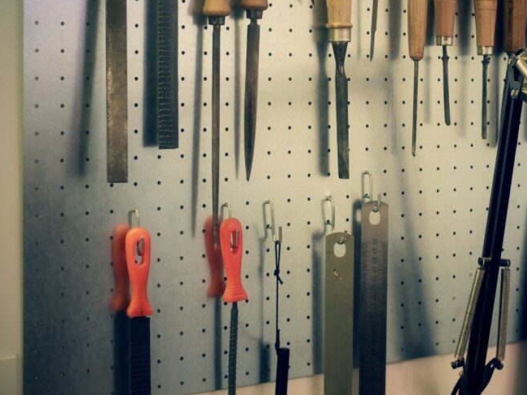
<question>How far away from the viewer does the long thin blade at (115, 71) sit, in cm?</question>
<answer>Roughly 139 cm from the viewpoint.</answer>
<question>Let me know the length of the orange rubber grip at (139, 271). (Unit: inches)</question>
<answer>Approximately 4 in.</answer>
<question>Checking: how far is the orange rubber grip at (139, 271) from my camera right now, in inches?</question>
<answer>Somewhere near 55 in.</answer>
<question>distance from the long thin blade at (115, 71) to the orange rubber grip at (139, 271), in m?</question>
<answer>Somewhere around 0.21 m.</answer>
